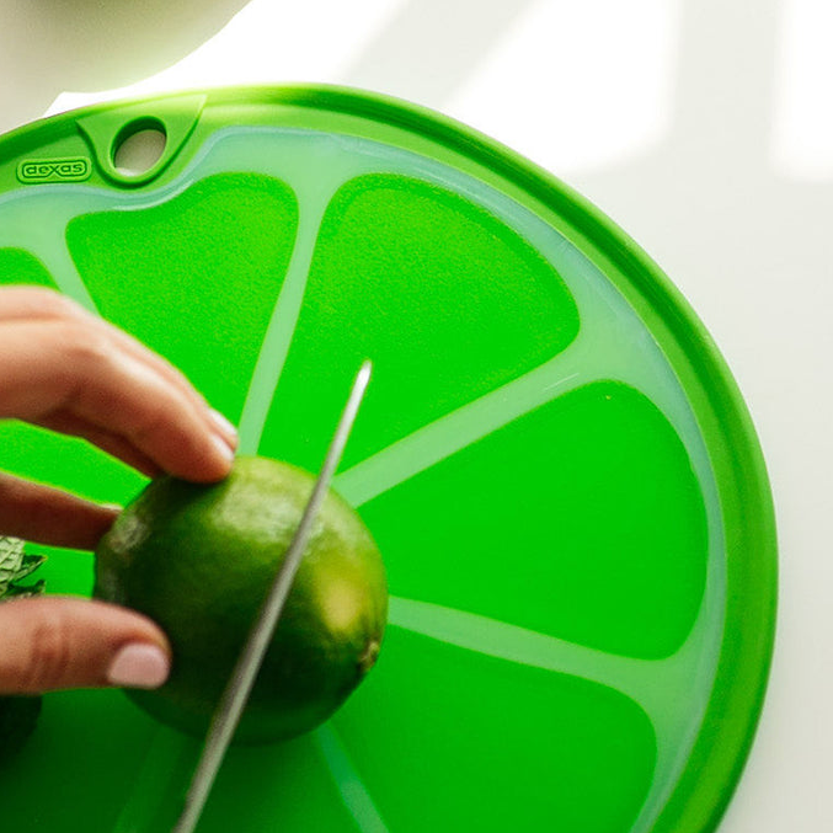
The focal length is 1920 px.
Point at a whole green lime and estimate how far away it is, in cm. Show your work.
Position in the image: (230, 588)
Endpoints: (129, 505), (358, 679)
Size in pixels = √((358 - 129)² + (679 - 505)²) = 288 px
True size ≈ 6.3 cm
Distance = focal length · true size / size in pixels = 1920 · 6.3 / 288 = 42.0 cm
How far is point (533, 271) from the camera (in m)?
0.490
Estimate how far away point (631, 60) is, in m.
0.508
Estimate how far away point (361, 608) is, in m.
0.422
